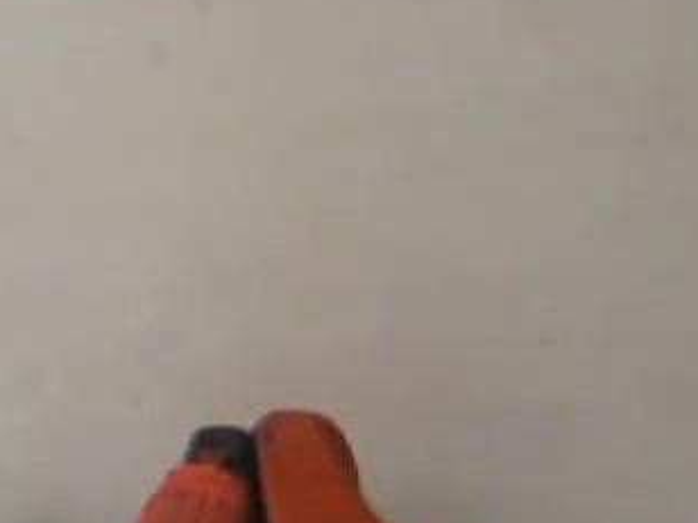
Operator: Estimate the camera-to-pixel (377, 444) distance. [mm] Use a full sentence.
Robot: Along the camera's viewing axis, pixel (377, 444) is 337 millimetres out.
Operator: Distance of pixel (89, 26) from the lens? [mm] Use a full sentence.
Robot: The depth of pixel (89, 26) is 435 millimetres.
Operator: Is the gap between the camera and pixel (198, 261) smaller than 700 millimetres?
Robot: Yes
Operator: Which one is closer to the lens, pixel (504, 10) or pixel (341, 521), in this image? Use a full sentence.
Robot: Weighing pixel (504, 10) against pixel (341, 521) for camera distance, the nearer is pixel (341, 521).
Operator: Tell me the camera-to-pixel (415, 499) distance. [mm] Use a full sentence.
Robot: Looking through the camera, pixel (415, 499) is about 327 millimetres away.
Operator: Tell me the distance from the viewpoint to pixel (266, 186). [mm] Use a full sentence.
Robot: Looking through the camera, pixel (266, 186) is about 386 millimetres away.
